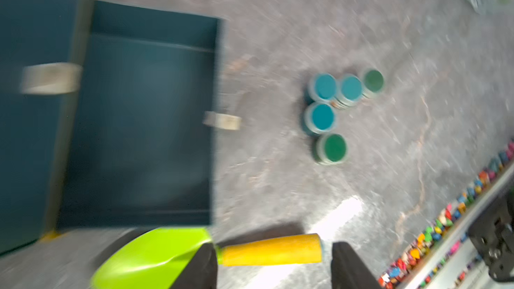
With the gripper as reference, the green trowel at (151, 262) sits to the left.
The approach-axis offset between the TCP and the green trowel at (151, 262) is 8.2 centimetres.
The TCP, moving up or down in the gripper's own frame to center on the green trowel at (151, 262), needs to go 12.8 centimetres down.
